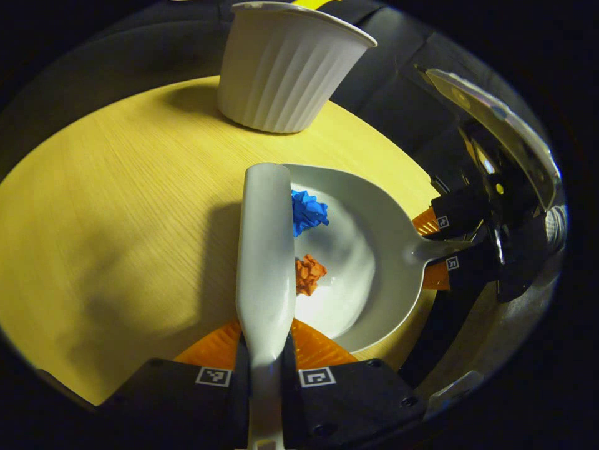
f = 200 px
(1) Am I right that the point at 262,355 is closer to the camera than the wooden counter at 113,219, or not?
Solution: yes
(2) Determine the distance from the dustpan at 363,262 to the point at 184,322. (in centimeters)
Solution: 18.7 cm
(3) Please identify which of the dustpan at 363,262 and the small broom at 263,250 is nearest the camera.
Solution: the small broom
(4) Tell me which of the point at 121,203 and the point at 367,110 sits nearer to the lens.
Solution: the point at 121,203
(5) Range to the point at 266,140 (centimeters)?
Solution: 24.8 cm
